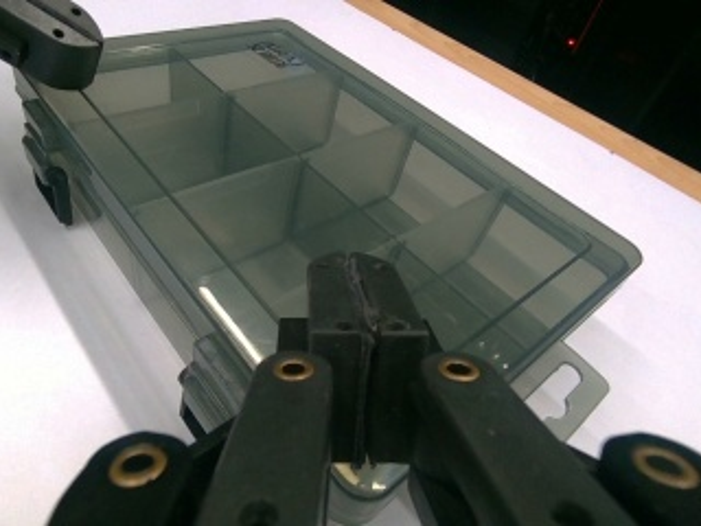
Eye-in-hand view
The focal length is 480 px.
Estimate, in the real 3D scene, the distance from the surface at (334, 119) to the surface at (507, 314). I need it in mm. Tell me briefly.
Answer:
Roughly 146 millimetres.
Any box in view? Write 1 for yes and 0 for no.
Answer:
1
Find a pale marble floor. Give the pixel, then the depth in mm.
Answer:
I can't tell, because I don't see any pale marble floor.
